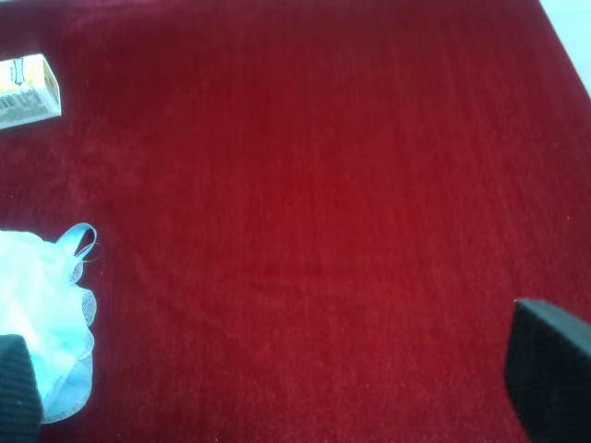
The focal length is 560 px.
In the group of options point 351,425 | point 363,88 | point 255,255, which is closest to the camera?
point 351,425

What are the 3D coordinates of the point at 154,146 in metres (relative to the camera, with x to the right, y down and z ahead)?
(-0.123, -0.073, 0.475)

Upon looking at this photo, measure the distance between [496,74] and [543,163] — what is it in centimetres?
10.6

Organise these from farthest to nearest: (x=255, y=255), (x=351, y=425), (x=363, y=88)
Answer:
1. (x=363, y=88)
2. (x=255, y=255)
3. (x=351, y=425)

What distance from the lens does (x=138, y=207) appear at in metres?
0.44

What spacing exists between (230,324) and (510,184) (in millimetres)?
242

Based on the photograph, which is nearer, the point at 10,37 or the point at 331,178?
the point at 331,178

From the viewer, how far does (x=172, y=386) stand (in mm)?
365

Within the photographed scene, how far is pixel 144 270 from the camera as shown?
41.1 cm

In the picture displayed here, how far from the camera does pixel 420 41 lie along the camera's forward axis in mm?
540

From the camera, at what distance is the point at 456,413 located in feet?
1.16

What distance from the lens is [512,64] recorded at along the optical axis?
521 mm

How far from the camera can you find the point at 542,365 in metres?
0.10

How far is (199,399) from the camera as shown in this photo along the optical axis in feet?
1.18

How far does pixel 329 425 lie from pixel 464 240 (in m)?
0.17

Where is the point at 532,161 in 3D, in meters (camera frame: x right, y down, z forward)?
(0.186, -0.058, 0.459)

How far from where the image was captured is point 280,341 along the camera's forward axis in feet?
1.25

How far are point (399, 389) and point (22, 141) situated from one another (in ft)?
1.20

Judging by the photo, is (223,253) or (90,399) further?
(223,253)

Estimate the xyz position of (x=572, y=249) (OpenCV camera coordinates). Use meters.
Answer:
(0.196, 0.012, 0.414)

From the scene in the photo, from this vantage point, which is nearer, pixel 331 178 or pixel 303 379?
pixel 303 379

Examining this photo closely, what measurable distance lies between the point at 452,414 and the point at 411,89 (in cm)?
28.5

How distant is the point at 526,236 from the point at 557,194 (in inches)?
1.95
